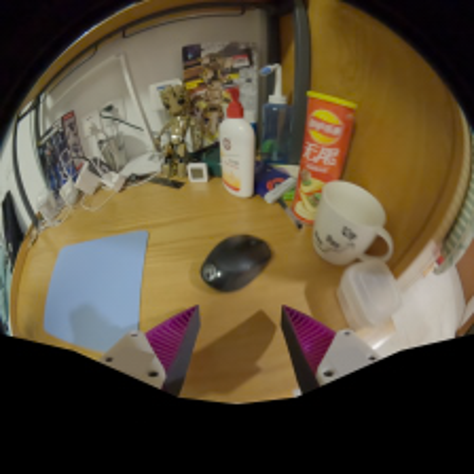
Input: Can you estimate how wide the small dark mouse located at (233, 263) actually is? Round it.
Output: Just about 6 centimeters.
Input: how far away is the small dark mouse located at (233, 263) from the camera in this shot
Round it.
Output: 22 centimeters or so.
